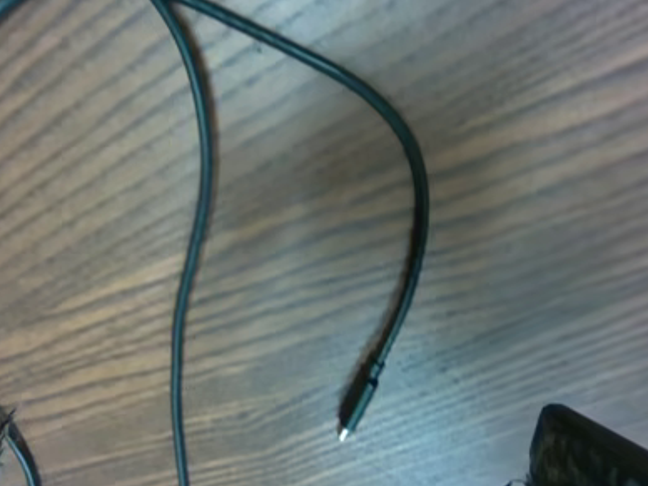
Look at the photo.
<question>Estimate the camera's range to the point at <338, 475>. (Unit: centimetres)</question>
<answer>23.2 cm</answer>
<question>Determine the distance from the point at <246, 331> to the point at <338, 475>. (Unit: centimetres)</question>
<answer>7.5 cm</answer>
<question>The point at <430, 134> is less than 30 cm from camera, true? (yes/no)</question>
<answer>Yes</answer>
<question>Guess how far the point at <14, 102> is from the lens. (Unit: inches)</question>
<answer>7.6 in</answer>
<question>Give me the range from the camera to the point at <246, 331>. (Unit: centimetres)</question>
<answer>21.5 cm</answer>
